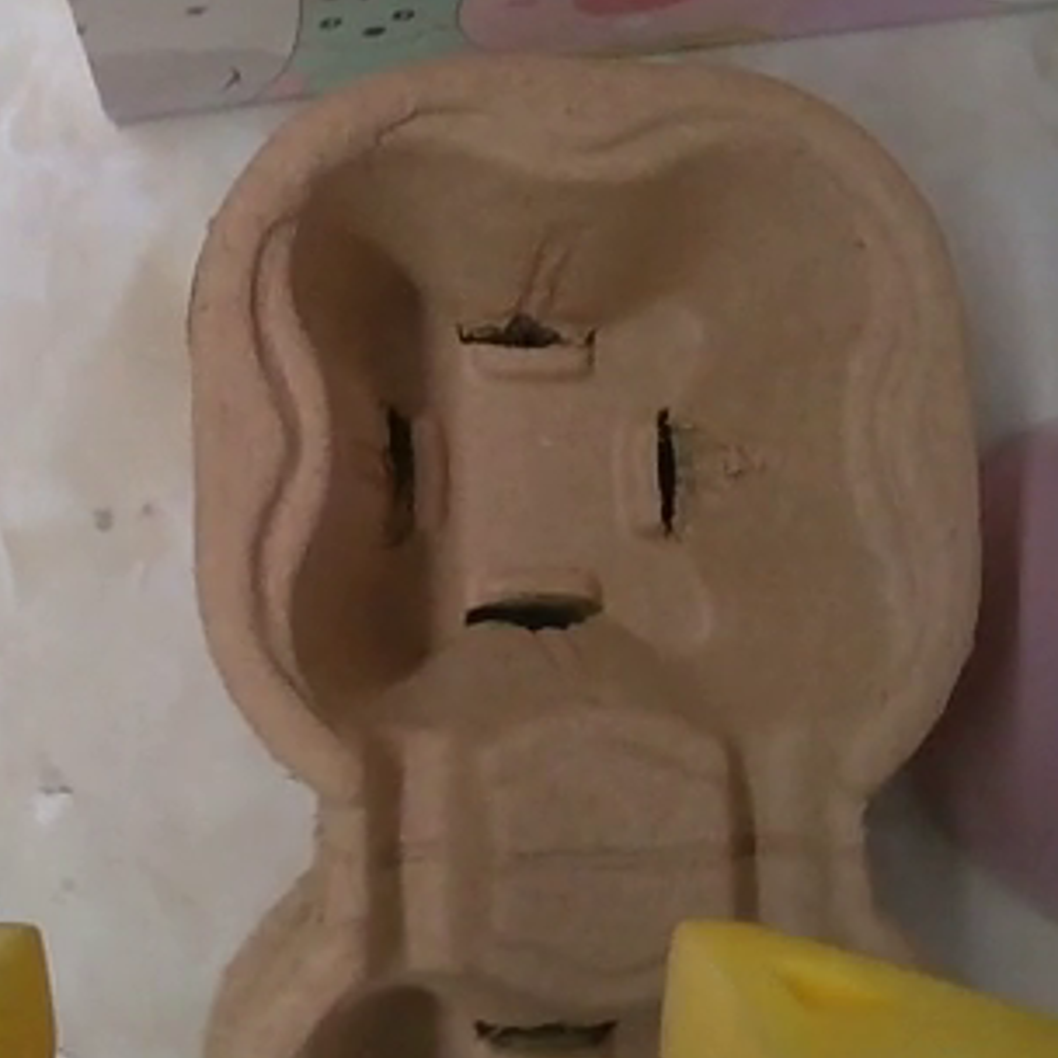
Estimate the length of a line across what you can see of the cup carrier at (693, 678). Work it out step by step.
Actual size: about 9.6 cm
Edges: (225, 680), (956, 677)
Size in the image = sqrt((956 - 225)^2 + (680 - 677)^2) = 731 px
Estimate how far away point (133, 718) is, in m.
0.255
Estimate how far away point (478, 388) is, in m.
0.219
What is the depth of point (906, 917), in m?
0.262
